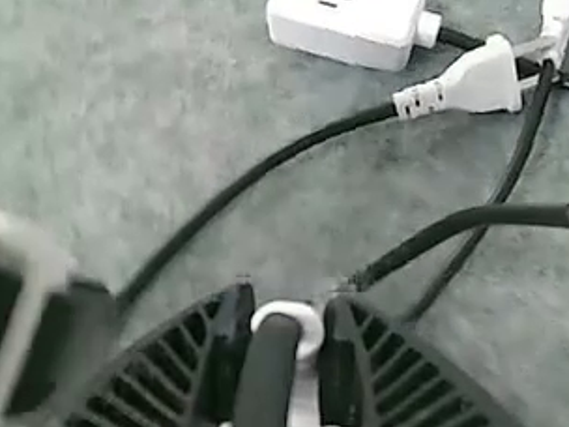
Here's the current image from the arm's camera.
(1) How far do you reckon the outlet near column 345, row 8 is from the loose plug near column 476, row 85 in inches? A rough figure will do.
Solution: 2
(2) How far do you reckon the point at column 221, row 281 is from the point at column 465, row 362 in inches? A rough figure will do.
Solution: 3
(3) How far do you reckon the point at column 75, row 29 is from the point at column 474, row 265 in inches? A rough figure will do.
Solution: 7
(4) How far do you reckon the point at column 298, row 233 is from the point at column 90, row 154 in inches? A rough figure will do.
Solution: 3
